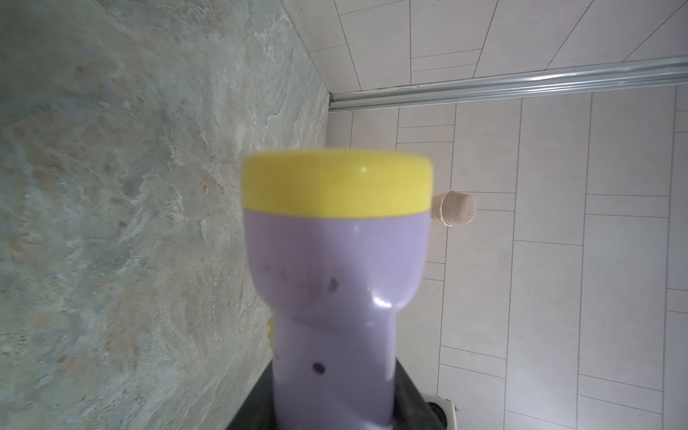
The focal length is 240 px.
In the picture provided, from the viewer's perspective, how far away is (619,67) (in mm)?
454

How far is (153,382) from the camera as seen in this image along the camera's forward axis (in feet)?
0.73

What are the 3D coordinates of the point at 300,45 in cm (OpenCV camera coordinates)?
(-6.2, -30.9, 43.9)

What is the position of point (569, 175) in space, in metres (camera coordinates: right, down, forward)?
(0.479, -0.098, 0.489)

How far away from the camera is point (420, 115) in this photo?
1.930 ft

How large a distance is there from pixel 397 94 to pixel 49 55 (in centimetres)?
58.9

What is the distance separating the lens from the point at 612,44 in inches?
16.32

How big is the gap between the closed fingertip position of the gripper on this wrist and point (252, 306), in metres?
0.29

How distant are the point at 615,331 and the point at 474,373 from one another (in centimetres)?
26.2

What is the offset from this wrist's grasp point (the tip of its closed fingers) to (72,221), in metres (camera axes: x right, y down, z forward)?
(-0.178, -0.054, 0.068)

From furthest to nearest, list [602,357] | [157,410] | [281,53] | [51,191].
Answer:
1. [602,357]
2. [281,53]
3. [157,410]
4. [51,191]

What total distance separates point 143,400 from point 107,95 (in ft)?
0.79

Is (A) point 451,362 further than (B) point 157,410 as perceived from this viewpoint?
Yes

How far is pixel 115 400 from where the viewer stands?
7.69 inches

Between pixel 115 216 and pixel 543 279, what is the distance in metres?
0.68

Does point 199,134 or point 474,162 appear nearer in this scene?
point 199,134

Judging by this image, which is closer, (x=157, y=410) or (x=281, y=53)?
(x=157, y=410)

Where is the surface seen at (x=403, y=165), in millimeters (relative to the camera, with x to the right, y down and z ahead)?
(16, -13, 55)

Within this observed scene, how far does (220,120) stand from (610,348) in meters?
0.75

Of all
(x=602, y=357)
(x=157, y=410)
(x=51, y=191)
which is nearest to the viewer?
(x=51, y=191)

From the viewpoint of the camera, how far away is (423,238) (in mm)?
66

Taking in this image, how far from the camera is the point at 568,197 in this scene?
48.7 centimetres

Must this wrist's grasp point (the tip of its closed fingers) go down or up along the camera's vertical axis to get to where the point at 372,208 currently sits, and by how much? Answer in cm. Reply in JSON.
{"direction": "up", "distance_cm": 5.4}

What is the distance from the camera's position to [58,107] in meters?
0.15

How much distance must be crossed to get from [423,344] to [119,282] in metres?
0.57

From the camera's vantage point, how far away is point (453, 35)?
43.1cm

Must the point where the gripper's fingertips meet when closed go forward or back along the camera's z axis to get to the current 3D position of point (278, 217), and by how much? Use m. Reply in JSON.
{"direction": "back", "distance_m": 0.039}
